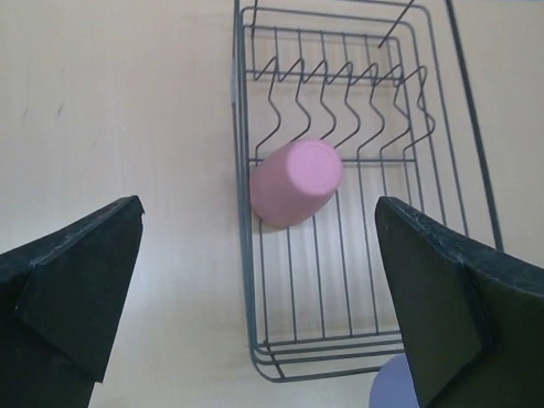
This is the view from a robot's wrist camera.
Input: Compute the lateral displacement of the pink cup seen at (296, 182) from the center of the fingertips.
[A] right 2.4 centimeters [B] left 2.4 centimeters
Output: [A] right 2.4 centimeters
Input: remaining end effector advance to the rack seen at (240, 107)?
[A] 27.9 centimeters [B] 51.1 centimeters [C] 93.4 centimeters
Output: [A] 27.9 centimeters
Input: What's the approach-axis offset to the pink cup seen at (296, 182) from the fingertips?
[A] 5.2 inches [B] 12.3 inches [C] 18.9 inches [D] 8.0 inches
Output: [A] 5.2 inches
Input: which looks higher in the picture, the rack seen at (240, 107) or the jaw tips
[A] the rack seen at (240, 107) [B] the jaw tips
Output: [A] the rack seen at (240, 107)
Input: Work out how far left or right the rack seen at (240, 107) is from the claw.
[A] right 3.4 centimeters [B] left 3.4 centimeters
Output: [B] left 3.4 centimeters
